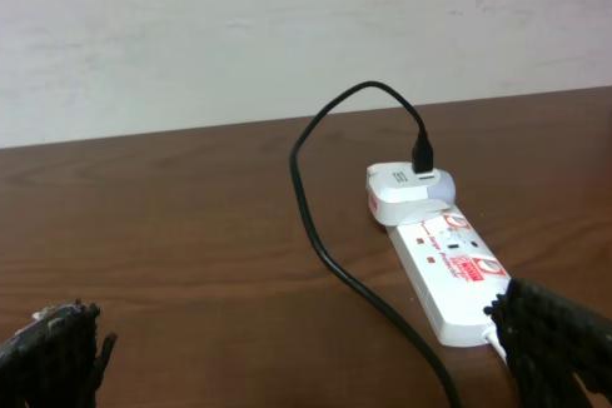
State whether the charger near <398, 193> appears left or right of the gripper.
Right.

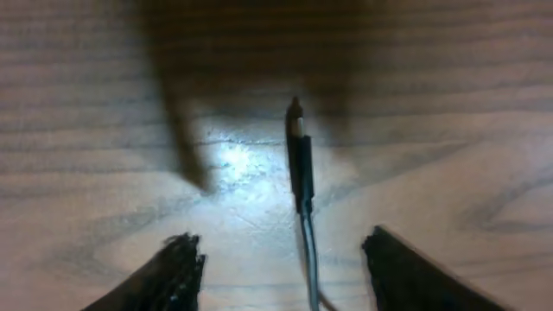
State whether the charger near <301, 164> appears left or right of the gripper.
Right.

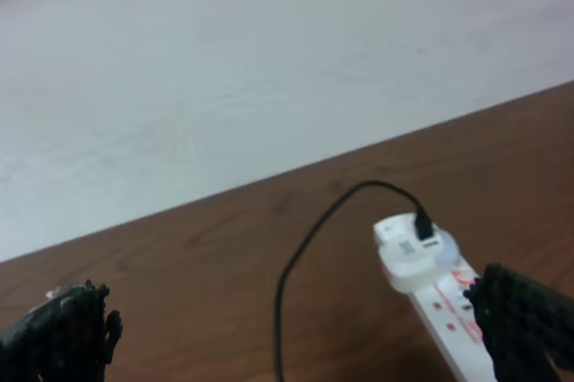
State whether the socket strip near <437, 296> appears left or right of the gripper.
Right.

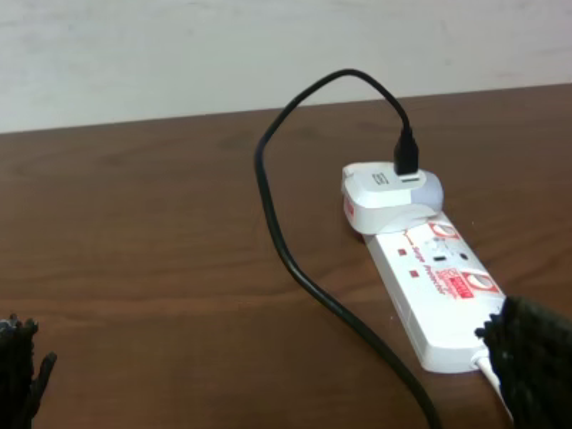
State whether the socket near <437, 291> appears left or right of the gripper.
Right.

